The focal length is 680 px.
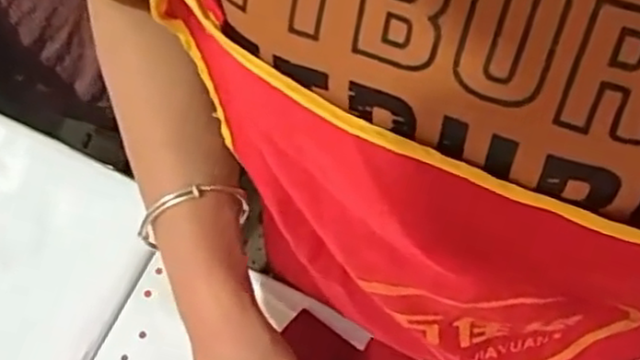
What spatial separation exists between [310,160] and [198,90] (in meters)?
0.15

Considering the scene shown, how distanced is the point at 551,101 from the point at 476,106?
1.9cm

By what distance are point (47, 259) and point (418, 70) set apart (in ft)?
1.24

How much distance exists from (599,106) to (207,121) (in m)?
0.23

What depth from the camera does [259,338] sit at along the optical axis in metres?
0.33

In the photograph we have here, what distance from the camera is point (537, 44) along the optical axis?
16.6 centimetres

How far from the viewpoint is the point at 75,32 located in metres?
0.75

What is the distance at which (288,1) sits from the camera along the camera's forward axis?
0.619 feet

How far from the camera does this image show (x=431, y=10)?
0.562 feet

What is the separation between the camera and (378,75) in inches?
7.33

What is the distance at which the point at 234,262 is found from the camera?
347 millimetres

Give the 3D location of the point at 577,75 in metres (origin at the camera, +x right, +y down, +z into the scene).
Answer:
(0.061, -0.024, 0.162)

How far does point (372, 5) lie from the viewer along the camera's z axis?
0.18m

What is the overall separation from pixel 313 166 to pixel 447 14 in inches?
3.15

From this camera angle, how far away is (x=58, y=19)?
0.73 m

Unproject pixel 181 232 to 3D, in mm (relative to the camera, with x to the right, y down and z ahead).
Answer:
(-69, 28, 347)

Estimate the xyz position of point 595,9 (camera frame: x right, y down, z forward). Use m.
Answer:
(0.062, -0.038, 0.156)
